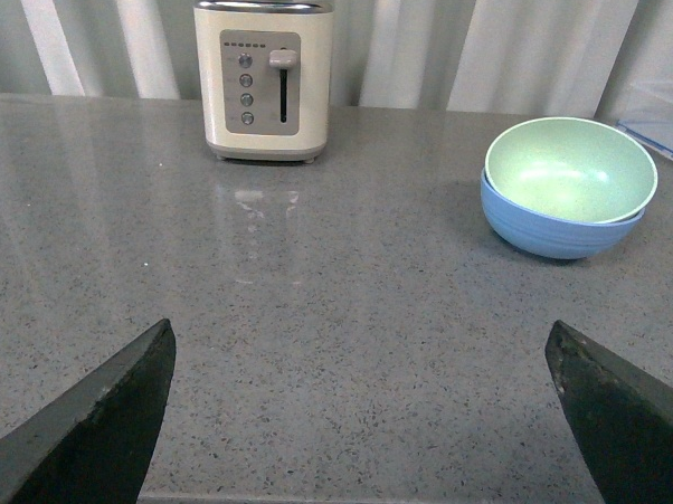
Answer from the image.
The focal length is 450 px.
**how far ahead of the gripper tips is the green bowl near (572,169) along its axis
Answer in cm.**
approx. 33.3 centimeters

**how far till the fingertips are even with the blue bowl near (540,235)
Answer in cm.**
approx. 23.6 centimeters

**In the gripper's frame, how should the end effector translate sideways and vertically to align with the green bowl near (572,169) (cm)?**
right: 24.4 centimeters, down: 8.5 centimeters

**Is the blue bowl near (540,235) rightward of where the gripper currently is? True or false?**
true

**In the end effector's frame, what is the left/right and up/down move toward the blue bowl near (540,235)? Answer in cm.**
right: 17.4 centimeters, down: 10.5 centimeters

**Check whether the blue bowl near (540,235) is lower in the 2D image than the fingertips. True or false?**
false

